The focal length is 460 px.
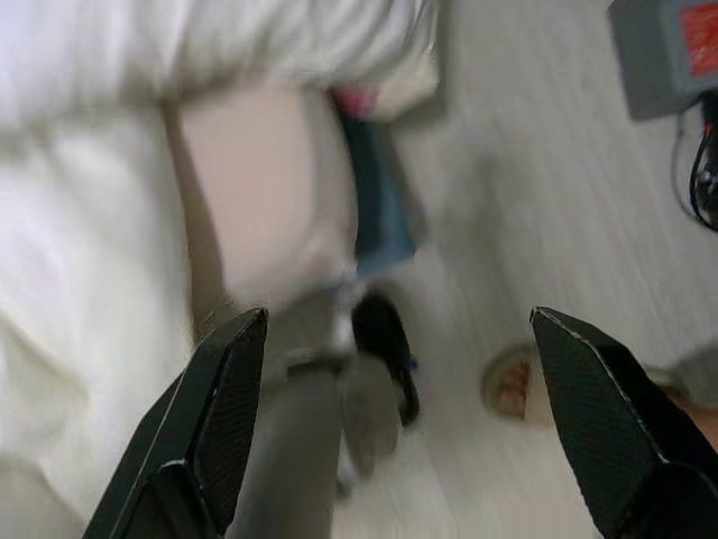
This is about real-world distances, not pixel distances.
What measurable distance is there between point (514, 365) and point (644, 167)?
1.180 feet

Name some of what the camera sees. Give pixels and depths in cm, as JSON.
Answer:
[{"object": "comforter", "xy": [136, 167], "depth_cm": 26.9}]

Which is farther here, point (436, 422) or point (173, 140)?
point (436, 422)

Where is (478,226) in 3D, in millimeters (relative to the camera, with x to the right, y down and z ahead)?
(185, -59, 694)

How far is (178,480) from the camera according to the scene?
6.7 cm

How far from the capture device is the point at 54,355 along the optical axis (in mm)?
284

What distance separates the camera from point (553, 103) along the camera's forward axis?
2.298ft

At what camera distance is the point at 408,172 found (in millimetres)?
704

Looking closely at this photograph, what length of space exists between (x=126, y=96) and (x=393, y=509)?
2.167ft

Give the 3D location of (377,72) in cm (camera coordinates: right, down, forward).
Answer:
(1.7, -15.5, 36.9)

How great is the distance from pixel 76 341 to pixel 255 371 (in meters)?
0.234

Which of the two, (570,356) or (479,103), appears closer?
(570,356)

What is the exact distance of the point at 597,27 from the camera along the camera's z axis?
0.706 metres

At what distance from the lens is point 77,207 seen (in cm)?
25.5

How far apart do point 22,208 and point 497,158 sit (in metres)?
0.610

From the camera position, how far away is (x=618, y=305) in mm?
700

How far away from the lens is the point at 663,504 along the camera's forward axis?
0.223 ft

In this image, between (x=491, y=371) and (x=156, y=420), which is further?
(x=491, y=371)
